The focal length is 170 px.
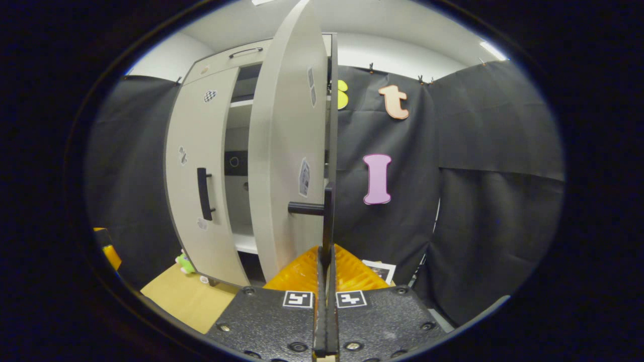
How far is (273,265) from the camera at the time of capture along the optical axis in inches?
4.39

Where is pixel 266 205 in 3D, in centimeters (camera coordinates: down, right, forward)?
(1.6, -3.9, 10.5)

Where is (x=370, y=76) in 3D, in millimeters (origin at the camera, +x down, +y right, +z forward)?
(-832, 318, 821)

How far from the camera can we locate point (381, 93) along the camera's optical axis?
0.822 m

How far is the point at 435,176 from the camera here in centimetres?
87.3

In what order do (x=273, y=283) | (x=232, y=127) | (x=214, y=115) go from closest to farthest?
(x=273, y=283) < (x=214, y=115) < (x=232, y=127)

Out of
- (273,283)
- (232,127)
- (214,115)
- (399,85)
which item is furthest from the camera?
(399,85)

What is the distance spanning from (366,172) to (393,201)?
27.1 cm

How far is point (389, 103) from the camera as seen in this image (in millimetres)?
823

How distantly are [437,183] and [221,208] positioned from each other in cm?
115.1

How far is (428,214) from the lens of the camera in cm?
91.5

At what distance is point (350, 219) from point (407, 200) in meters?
0.386

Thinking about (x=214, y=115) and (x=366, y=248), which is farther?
(x=366, y=248)

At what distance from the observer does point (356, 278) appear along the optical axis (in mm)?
82

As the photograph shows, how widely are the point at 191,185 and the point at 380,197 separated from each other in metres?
0.909

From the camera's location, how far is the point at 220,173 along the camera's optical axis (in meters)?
0.338

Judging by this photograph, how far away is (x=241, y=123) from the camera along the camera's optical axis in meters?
0.532

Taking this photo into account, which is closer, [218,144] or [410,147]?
[218,144]

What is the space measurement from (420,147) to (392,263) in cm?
95.1

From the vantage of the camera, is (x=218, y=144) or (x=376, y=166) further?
(x=376, y=166)

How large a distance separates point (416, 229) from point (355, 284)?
3.612 feet

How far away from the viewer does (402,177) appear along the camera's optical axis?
2.937 feet

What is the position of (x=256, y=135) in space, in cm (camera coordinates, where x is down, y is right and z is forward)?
(-3.9, -4.6, 10.0)
